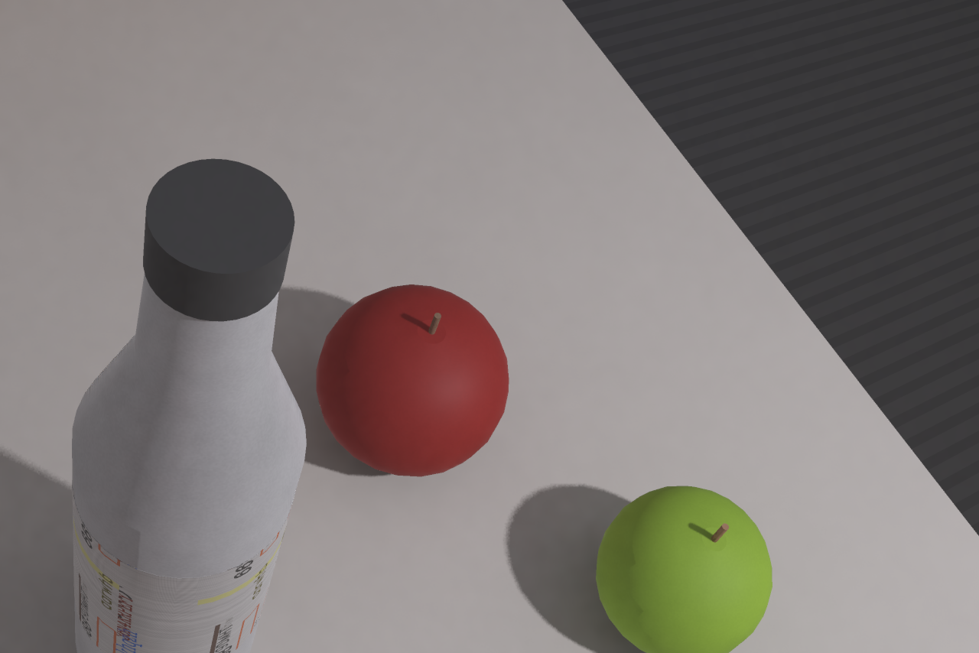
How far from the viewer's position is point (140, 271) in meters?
0.529

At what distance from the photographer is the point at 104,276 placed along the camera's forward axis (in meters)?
0.524

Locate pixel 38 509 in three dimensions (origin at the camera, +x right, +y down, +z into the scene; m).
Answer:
(-0.161, 0.065, 0.463)

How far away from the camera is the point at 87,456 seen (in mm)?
322

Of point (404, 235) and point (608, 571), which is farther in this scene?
point (404, 235)

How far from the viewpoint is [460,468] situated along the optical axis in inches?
20.28

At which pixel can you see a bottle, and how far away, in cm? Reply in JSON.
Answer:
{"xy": [190, 428], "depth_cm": 30.2}

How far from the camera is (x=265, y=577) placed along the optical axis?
1.245ft

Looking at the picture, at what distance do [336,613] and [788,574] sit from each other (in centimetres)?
18.6

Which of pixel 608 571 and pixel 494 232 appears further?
pixel 494 232

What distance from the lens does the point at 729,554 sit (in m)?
0.454

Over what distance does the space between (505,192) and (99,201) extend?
0.182 meters

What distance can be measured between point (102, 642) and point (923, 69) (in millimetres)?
1933

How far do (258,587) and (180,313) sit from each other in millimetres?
132

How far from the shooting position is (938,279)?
1.814 m

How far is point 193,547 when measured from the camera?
327 mm

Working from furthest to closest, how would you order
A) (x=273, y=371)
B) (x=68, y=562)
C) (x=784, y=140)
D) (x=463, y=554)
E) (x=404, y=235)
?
(x=784, y=140) > (x=404, y=235) > (x=463, y=554) > (x=68, y=562) > (x=273, y=371)

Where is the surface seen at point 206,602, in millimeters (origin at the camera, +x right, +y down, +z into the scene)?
(-78, 77, 359)
